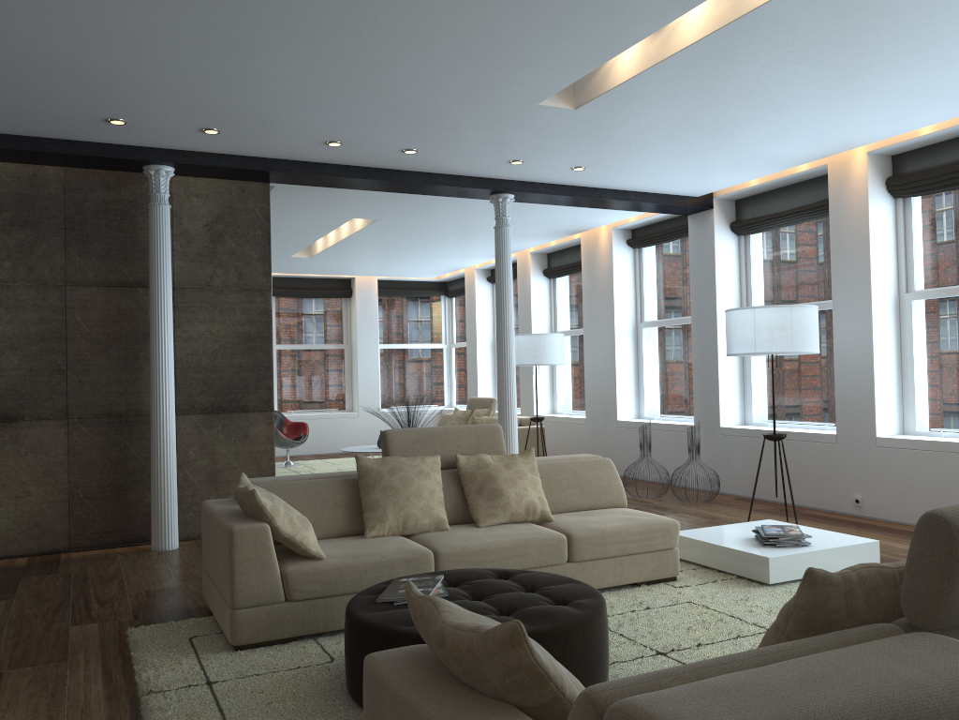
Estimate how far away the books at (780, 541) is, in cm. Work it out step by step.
Endpoints: (754, 539), (807, 543)
True size: about 32.3 cm
Size in the image = sqrt((807 - 754)^2 + (543 - 539)^2) = 53 px
Focal length: about 830 px
Depth = focal length * true size / size in the image = 830 * 32.3 / 53 = 505.8 cm
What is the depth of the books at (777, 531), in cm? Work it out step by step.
Endpoints: (755, 531), (802, 531)
True size: about 29.1 cm
Size in the image = 802 - 755 = 47 px
Depth = focal length * true size / size in the image = 830 * 29.1 / 47 = 513.9 cm
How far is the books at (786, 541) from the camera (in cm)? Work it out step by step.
Endpoints: (756, 540), (811, 544)
True size: about 33.9 cm
Size in the image = sqrt((811 - 756)^2 + (544 - 540)^2) = 55 px
Depth = focal length * true size / size in the image = 830 * 33.9 / 55 = 511.6 cm
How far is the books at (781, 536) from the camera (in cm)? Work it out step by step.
Endpoints: (756, 534), (811, 535)
True size: about 33.3 cm
Size in the image = sqrt((811 - 756)^2 + (535 - 534)^2) = 55 px
Depth = focal length * true size / size in the image = 830 * 33.3 / 55 = 502.5 cm
